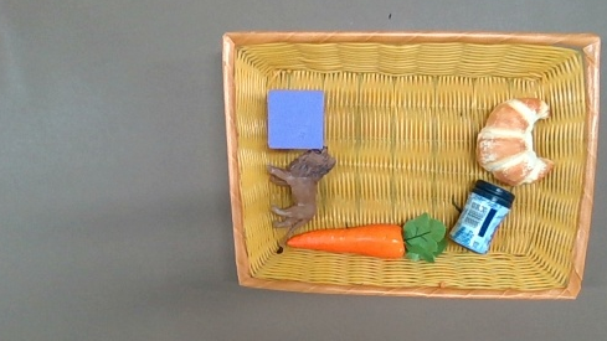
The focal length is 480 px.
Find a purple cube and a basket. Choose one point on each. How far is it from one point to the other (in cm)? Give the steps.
Purple cube: pixel (294, 109), depth: about 50.6 cm
Basket: pixel (413, 97), depth: about 56.0 cm
Gap in the image plane: about 13.8 cm
Depth gap = 56.0 - 50.6 = 5.4 cm
Straight-line distance = sqrt(gap in the image plane^2 + depth gap^2) = sqrt(13.8^2 + 5.4^2) = 14.8 cm
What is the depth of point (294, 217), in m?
0.574
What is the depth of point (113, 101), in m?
0.589
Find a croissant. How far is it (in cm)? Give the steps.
Location: (504, 150)
Opposite edges: (509, 100), (517, 184)
Size in the image = sqrt((517 - 509)^2 + (184 - 100)^2) = 84 px
Actual size: about 9.3 cm
Distance from the camera = focal length * actual size / size in the image = 480 * 9.3 / 84 = 53.1 cm
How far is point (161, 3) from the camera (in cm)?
56.1
